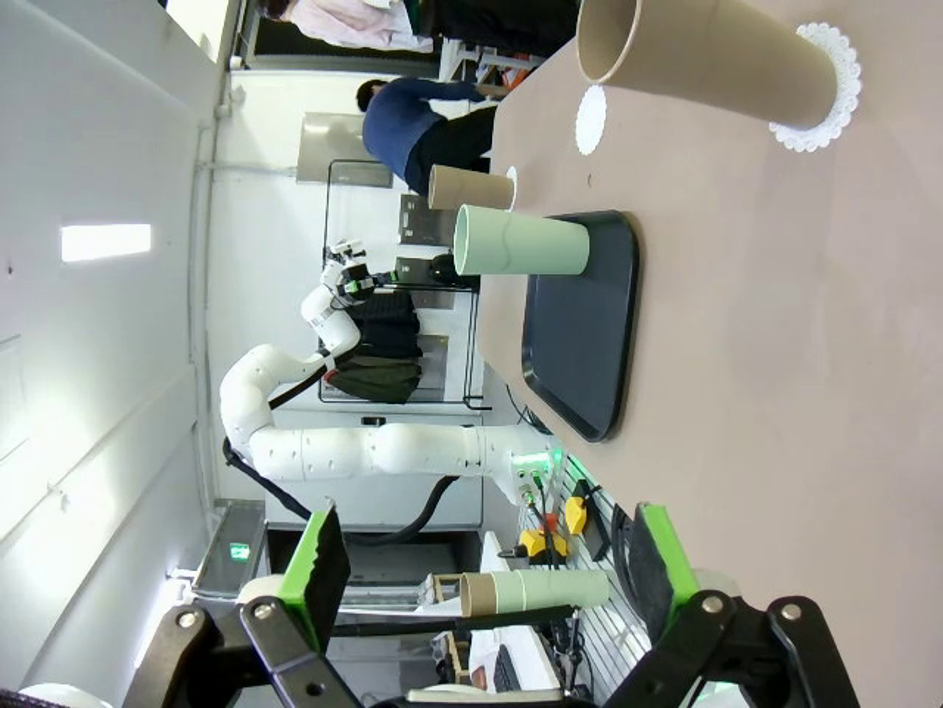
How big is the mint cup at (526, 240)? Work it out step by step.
Physical span ≈ 16.7 cm
Opposite edges: (454, 240), (588, 240)
Span in pixels = 588 - 454 = 134 px
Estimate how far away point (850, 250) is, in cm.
26.1
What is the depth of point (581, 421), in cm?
64.8
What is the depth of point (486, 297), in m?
1.176
